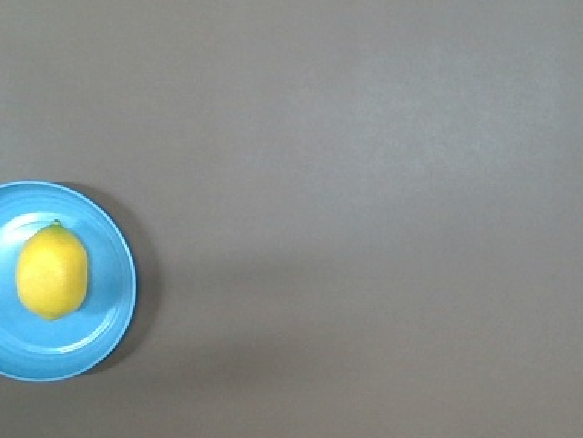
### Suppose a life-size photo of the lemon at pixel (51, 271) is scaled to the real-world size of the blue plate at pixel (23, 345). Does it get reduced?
No

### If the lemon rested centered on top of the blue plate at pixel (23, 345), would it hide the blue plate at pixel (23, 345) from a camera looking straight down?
No

